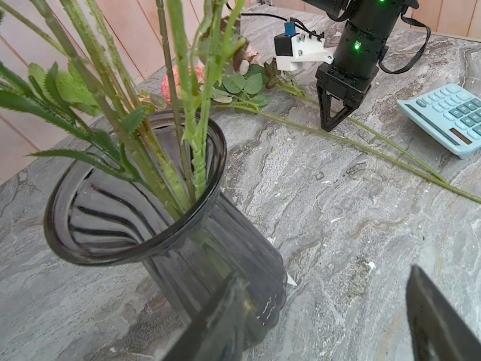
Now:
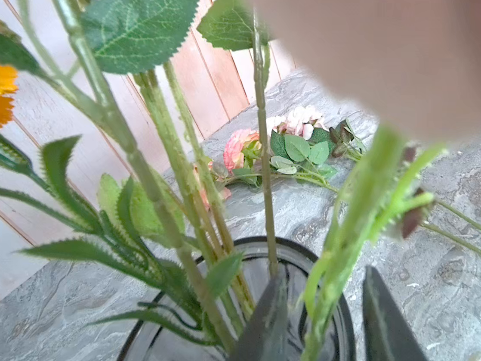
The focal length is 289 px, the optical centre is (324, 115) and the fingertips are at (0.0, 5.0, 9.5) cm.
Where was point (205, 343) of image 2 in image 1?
[128, 180]
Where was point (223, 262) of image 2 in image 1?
[133, 116]
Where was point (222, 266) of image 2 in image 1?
[132, 116]
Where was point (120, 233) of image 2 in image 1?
[49, 100]
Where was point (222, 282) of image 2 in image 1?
[133, 129]
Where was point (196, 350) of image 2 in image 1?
[121, 183]
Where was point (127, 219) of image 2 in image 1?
[55, 92]
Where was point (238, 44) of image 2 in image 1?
out of view
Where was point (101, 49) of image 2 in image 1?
out of view
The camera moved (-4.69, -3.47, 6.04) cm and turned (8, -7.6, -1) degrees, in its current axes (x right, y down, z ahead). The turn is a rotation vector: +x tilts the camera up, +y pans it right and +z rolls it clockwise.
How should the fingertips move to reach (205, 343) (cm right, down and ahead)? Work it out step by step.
Same point in image 1: (128, 180)
Lens distortion: small
Without the rotation = (128, 180) rotated by (-8, 7.6, 1) degrees = (172, 214)
Parallax in y = 214 - 343 = -129 px
Pixels from centre = 214 - 115 = 99 px
Depth = (focal length * move down - pixels from centre * move ahead) / parallax = (289 * (-3.47) - 99 * 6.04) / (-129) = (-1002.83 - 597.96) / (-129) = -1600.79 / (-129) = 12.4 cm
Right of the camera ≈ -5.1 cm
Down from the camera ≈ 9.2 cm
Offset = (right, down, depth) - fingertips = (-5.1, 9.2, 12.4) - (0.0, 5.0, 9.5) = (-5.1, 4.2, 2.9) cm
If I closed now, would that point be between the fingertips? no
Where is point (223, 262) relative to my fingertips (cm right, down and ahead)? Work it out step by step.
Same point in image 1: (133, 116)
Lens distortion: small, but non-square pixels can throw off triangulation
Depth by eye ≈ 12.0 cm
Right of the camera ≈ -4.2 cm
Down from the camera ≈ 5.7 cm
Offset = (right, down, depth) - fingertips = (-4.2, 5.7, 12.0) - (0.0, 5.0, 9.5) = (-4.2, 0.7, 2.5) cm
If I closed now, would that point be between the fingertips? no
